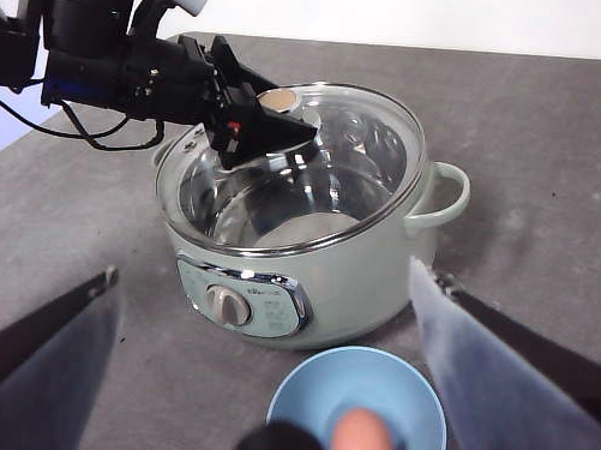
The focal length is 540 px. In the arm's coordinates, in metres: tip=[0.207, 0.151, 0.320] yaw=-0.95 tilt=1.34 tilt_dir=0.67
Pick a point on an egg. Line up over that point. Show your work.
Egg: pixel (361, 441)
Spot straight below the gripper: below the picture
Offset right in the picture ≈ 0.018 m
Offset up in the picture ≈ 0.105 m
Picture right, in the arm's axes = (cos(yaw), sin(yaw)) = (cos(-0.95), sin(-0.95)) = (0.582, -0.813)
Picture up, in the arm's axes = (-sin(yaw), cos(yaw)) = (0.813, 0.582)
Move = offset right × picture right + offset up × picture up = 0.018 × (0.582, -0.813) + 0.105 × (0.813, 0.582) = (0.096, 0.046) m
New position = tip + move = (0.207, 0.151) + (0.096, 0.046) = (0.303, 0.197) m
Length of the move = √(0.096² + 0.046²) = 0.106 m
Already lined up (within 0.02 m)? 0.106 ≥ 0.02, so no
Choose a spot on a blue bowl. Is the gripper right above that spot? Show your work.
Blue bowl: pixel (337, 381)
Spot straight below the gripper: below the picture
Offset right in the picture ≈ 0.006 m
Offset up in the picture ≈ 0.156 m
Picture right, in the arm's axes = (cos(yaw), sin(yaw)) = (cos(-0.95), sin(-0.95)) = (0.582, -0.813)
Picture up, in the arm's axes = (-sin(yaw), cos(yaw)) = (0.813, 0.582)
Move = offset right × picture right + offset up × picture up = 0.006 × (0.582, -0.813) + 0.156 × (0.813, 0.582) = (0.130, 0.086) m
New position = tip + move = (0.207, 0.151) + (0.130, 0.086) = (0.337, 0.237) m
Length of the move = √(0.130² + 0.086²) = 0.156 m
Lined up (within 0.02 m)? 0.156 ≥ 0.02, so no
